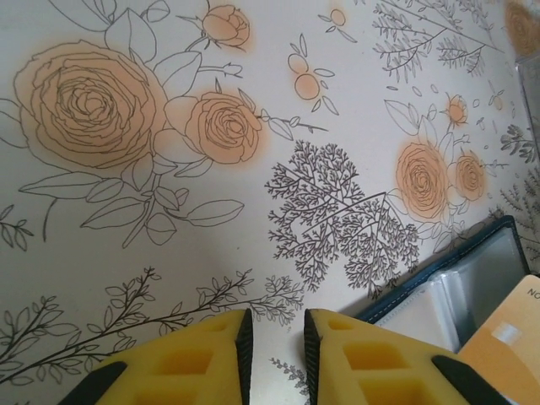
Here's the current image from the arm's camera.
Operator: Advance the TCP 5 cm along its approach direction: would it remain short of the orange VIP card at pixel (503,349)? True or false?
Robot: False.
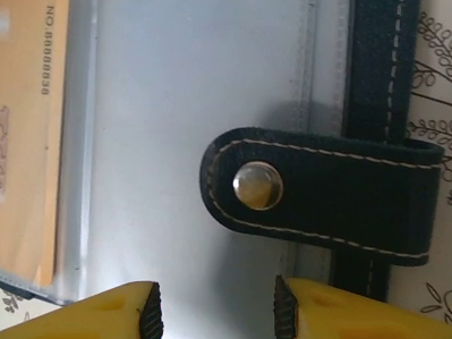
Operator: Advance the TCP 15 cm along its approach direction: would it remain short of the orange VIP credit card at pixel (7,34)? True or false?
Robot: False.
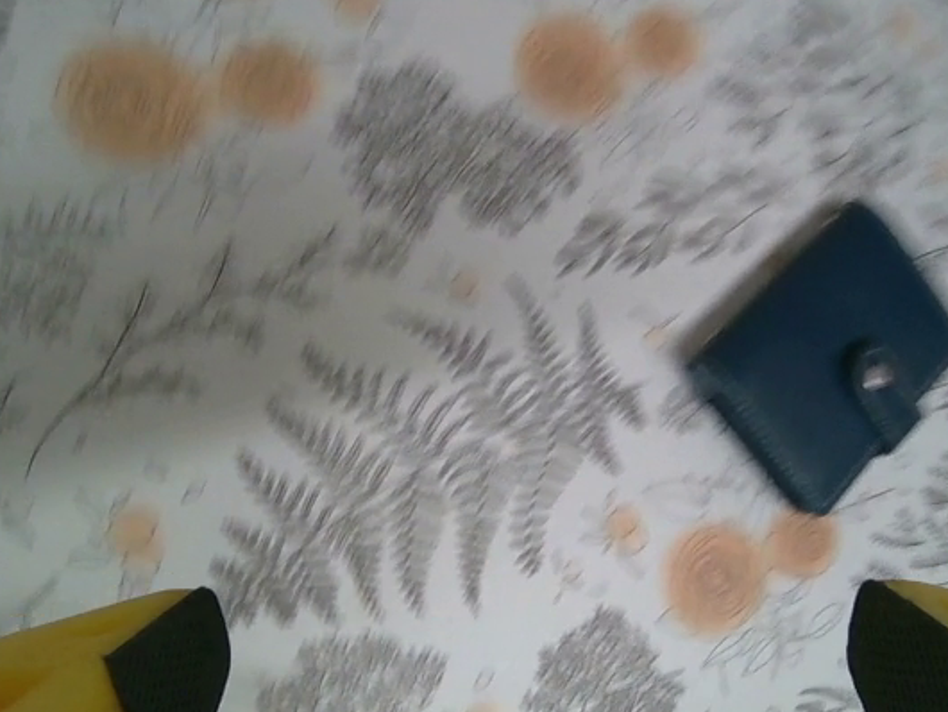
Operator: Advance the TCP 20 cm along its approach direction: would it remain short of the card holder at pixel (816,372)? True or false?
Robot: False.
